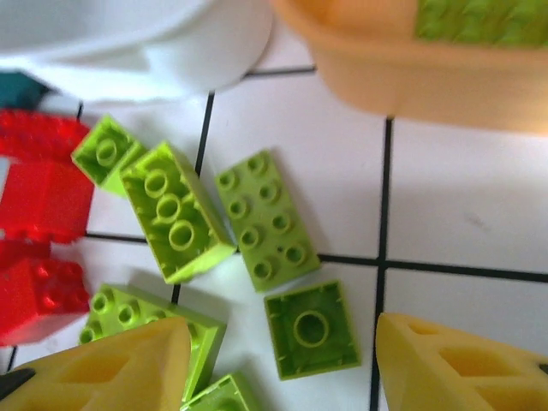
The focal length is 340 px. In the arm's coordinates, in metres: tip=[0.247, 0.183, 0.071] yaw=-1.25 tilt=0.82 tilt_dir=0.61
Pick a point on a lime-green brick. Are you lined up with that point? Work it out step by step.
Lime-green brick: pixel (181, 223)
Where the gripper would land if it went straight down: (316, 328)
Gap right in the image ≈ -0.058 m
Gap up in the image ≈ 0.047 m
Image right, in the arm's axes = (cos(yaw), sin(yaw)) = (cos(-1.25), sin(-1.25)) = (0.315, -0.949)
Image up, in the arm's axes = (-sin(yaw), cos(yaw)) = (0.949, 0.315)
Move = gap right × image right + gap up × image up = -0.058 × (0.315, -0.949) + 0.047 × (0.949, 0.315) = (0.026, 0.070) m
Goal = tip + move = (0.247, 0.183) + (0.026, 0.070) = (0.273, 0.253) m
Distance to move = √(0.026² + 0.070²) = 0.075 m
Lined up (within 0.02 m)? 0.075 ≥ 0.02, so no
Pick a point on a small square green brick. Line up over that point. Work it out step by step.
Small square green brick: pixel (309, 318)
Where the gripper would land if it went straight down: (316, 328)
Gap right in the image ≈ -0.003 m
Gap up in the image ≈ 0.004 m
Image right, in the arm's axes = (cos(yaw), sin(yaw)) = (cos(-1.25), sin(-1.25)) = (0.315, -0.949)
Image up, in the arm's axes = (-sin(yaw), cos(yaw)) = (0.949, 0.315)
Move = gap right × image right + gap up × image up = -0.003 × (0.315, -0.949) + 0.004 × (0.949, 0.315) = (0.003, 0.004) m
Goal = tip + move = (0.247, 0.183) + (0.003, 0.004) = (0.250, 0.187) m
Distance to move = √(0.003² + 0.004²) = 0.005 m
Lined up to begin with (within 0.02 m)? 0.005 < 0.02, so yes
